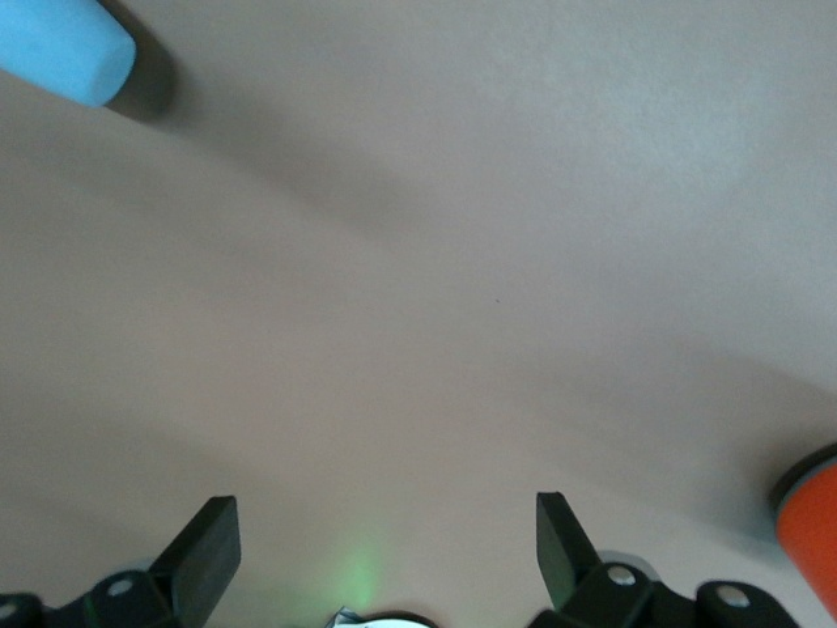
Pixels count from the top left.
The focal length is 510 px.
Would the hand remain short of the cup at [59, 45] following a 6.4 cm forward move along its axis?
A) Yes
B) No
A)
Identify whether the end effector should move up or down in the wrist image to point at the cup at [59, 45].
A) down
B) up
B)
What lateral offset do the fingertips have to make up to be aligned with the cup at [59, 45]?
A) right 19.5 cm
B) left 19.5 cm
B)
